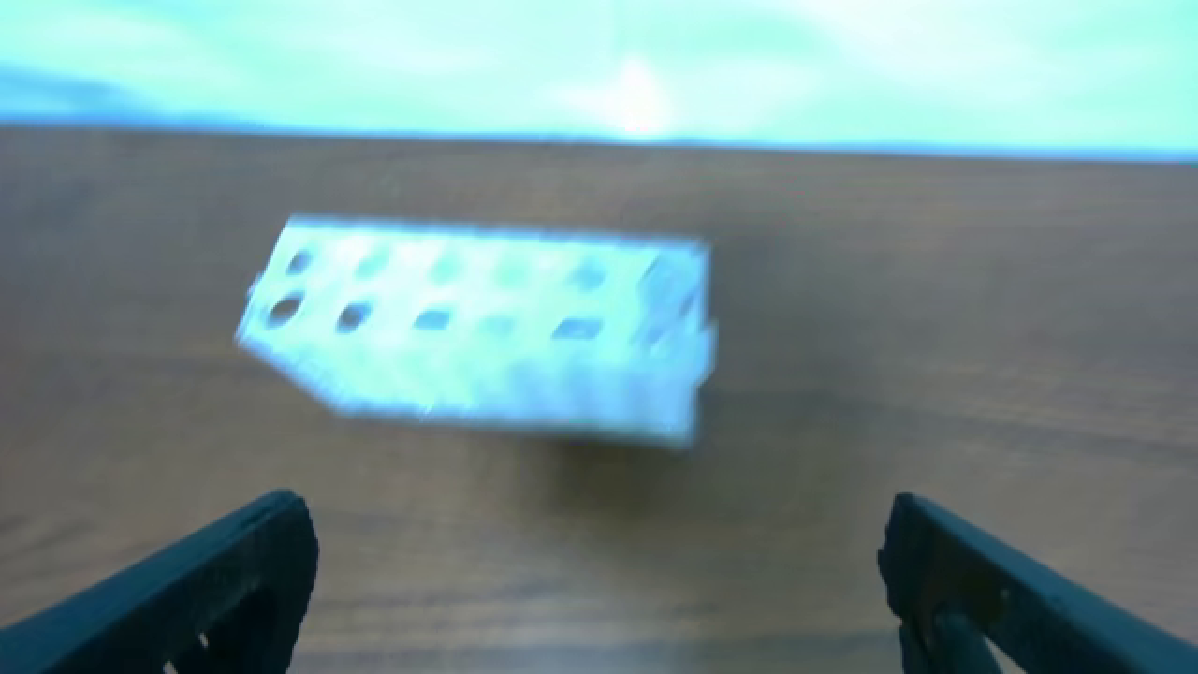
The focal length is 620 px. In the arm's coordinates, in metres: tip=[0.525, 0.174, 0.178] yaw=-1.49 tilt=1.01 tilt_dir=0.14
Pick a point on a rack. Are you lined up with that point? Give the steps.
Rack: at (496, 336)
Going straight down, the gripper lands at: (633, 628)
Offset right in the image ≈ -0.049 m
Offset up in the image ≈ 0.093 m
Image right, in the arm's axes = (cos(yaw), sin(yaw)) = (cos(-1.49), sin(-1.49)) = (0.081, -0.997)
Image up, in the arm's axes = (-sin(yaw), cos(yaw)) = (0.997, 0.081)
Move = offset right × image right + offset up × image up = -0.049 × (0.081, -0.997) + 0.093 × (0.997, 0.081) = (0.089, 0.056) m
Target = tip + move = (0.525, 0.174) + (0.089, 0.056) = (0.614, 0.230) m
Distance to move = √(0.089² + 0.056²) = 0.105 m
Lined up (within 0.02 m)? 0.105 ≥ 0.02, so no
